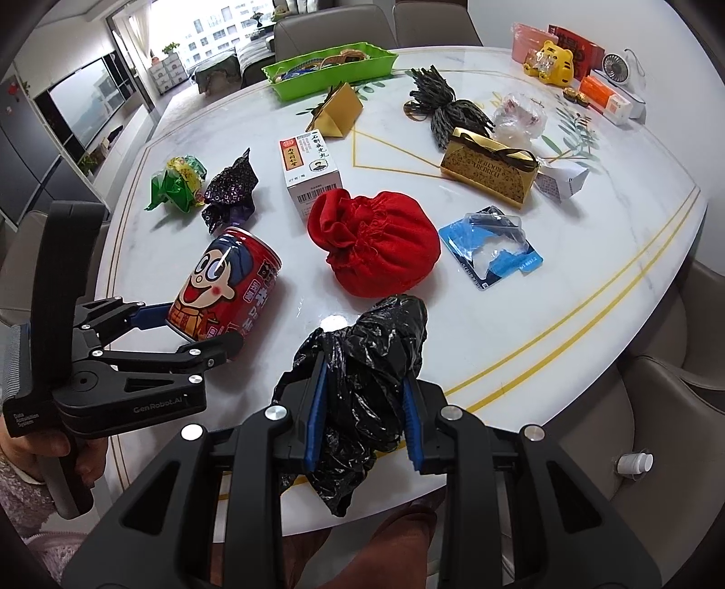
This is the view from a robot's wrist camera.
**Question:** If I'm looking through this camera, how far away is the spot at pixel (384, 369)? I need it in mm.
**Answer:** 99

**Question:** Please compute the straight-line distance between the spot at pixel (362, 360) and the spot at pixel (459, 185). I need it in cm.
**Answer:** 24.0

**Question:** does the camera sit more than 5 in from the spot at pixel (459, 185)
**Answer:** Yep.

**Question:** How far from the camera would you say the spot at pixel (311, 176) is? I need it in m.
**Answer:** 0.224

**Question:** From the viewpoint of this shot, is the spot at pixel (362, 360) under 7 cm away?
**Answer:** Nope.

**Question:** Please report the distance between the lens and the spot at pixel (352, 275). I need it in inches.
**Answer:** 7.4

